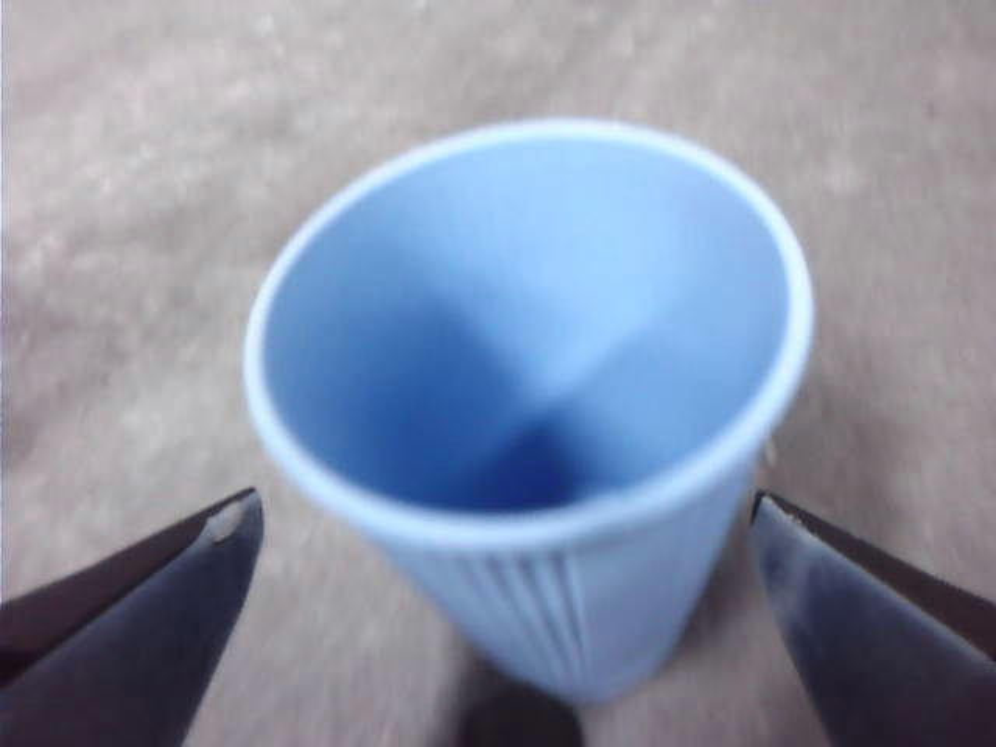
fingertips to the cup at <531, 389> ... 3.6 centimeters
